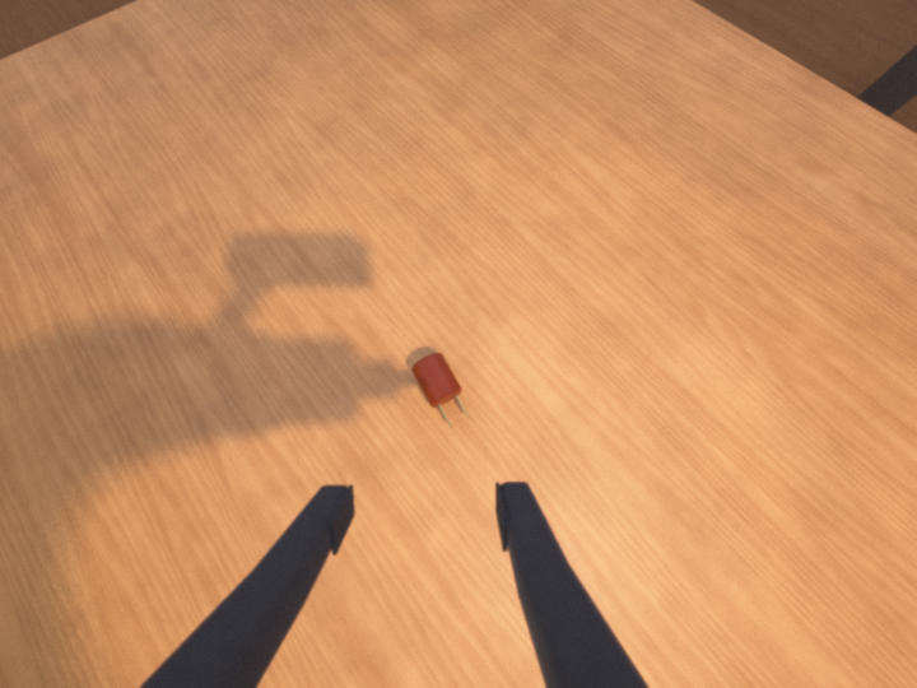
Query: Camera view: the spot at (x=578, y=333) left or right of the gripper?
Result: right
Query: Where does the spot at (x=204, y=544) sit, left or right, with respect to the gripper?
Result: left
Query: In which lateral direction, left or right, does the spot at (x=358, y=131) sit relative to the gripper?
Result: left
